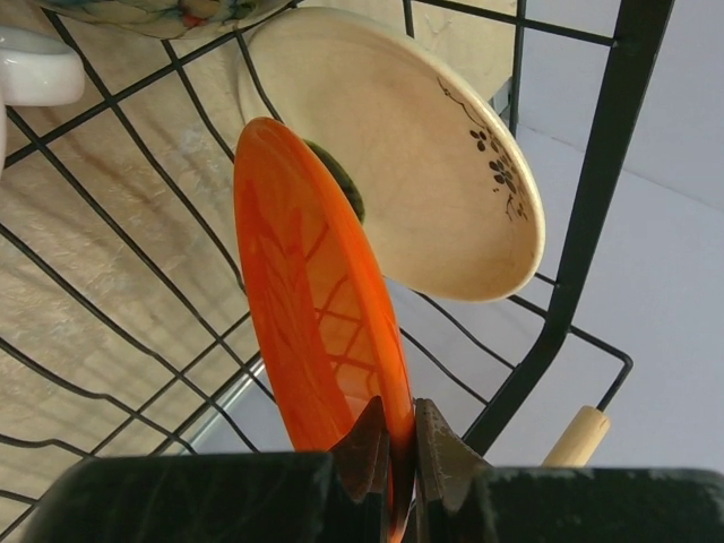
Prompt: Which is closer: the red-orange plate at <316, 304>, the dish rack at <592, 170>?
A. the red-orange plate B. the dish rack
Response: A

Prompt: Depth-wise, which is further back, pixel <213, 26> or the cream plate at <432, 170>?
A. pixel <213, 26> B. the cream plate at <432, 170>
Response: B

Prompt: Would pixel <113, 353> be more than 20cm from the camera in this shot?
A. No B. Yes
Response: B

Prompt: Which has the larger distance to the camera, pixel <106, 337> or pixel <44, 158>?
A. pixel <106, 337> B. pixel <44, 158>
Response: A

